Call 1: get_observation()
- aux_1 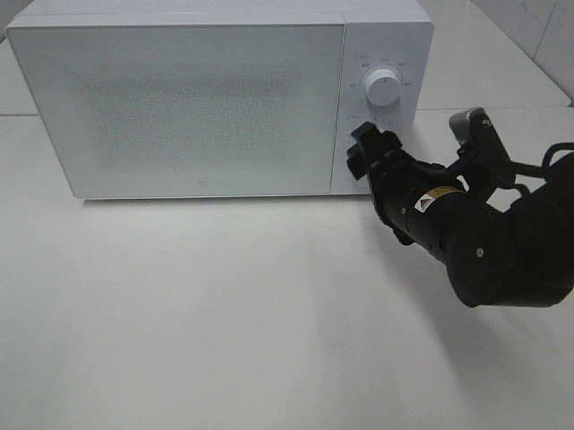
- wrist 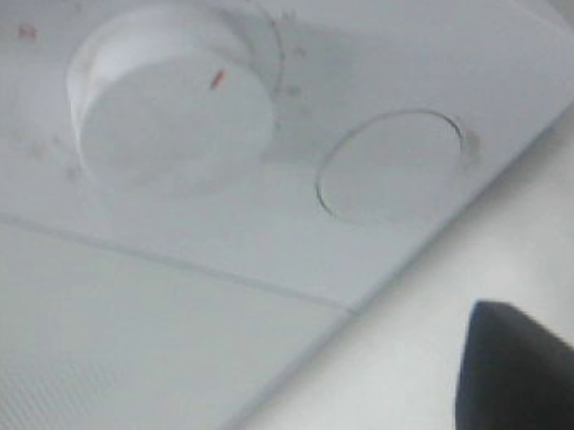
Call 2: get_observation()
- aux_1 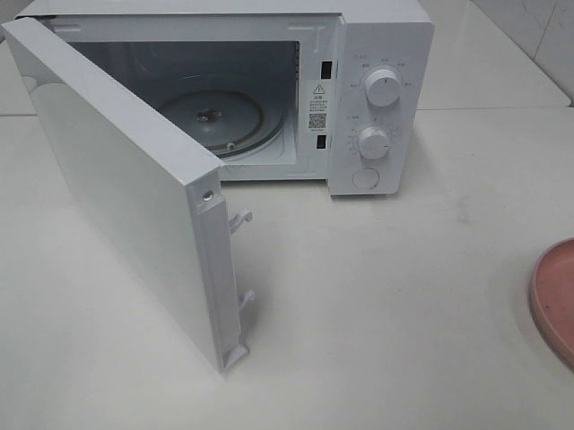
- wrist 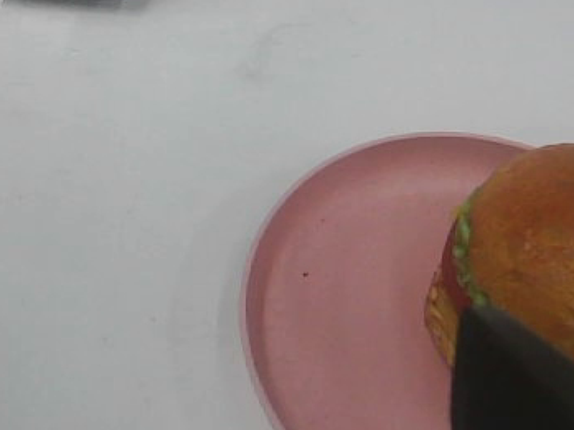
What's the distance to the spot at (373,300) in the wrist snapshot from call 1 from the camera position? 250 mm
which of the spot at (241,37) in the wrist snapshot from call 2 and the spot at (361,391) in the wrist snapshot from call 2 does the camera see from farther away The spot at (241,37) in the wrist snapshot from call 2
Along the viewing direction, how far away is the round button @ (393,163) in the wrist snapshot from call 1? 193 mm
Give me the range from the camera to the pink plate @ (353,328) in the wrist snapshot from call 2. 383 mm
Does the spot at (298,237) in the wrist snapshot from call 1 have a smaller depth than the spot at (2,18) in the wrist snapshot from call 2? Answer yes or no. Yes
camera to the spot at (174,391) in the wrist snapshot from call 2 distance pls 367 mm
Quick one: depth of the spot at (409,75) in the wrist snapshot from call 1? 174 mm
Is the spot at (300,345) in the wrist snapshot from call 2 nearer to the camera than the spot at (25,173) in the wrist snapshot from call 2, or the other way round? The spot at (300,345) in the wrist snapshot from call 2
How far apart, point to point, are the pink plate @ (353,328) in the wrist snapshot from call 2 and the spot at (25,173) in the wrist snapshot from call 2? 194 mm
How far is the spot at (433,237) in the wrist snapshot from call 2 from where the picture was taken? 415 mm
